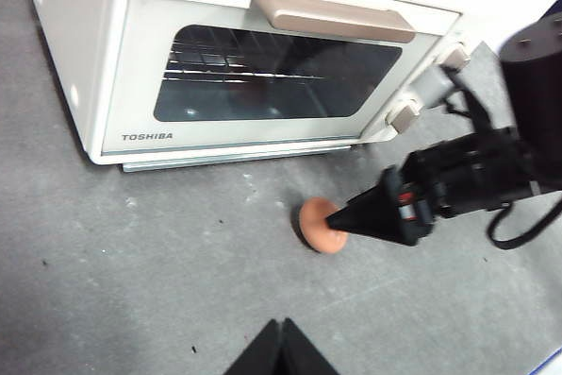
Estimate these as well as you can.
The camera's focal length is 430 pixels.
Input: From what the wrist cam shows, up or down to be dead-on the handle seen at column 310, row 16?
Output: up
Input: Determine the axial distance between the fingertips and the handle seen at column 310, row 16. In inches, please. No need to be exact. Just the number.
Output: 8
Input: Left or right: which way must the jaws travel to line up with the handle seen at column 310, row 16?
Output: right
